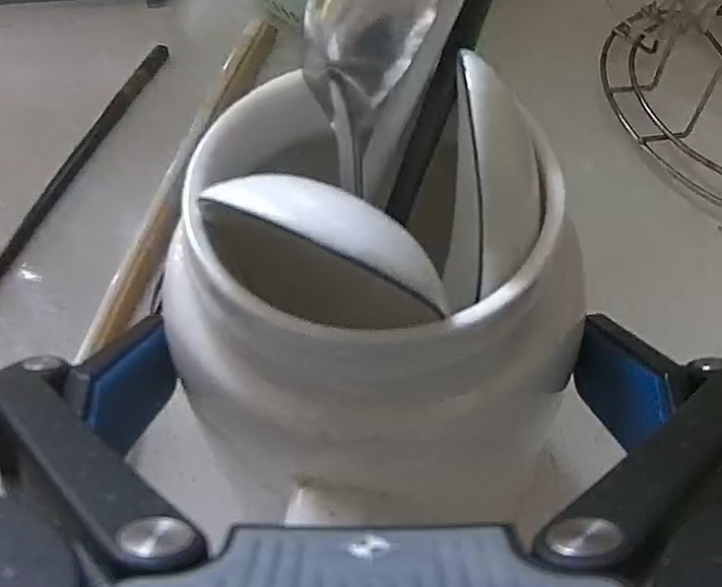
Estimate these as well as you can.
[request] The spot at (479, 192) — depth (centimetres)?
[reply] 10.5 cm
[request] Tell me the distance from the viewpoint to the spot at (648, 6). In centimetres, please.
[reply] 35.5 cm
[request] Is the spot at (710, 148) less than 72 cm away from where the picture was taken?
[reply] yes
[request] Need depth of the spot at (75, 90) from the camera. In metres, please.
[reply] 0.329 m
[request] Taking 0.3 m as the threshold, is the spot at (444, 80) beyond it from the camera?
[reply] no
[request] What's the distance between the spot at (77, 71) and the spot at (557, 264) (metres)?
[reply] 0.308 m
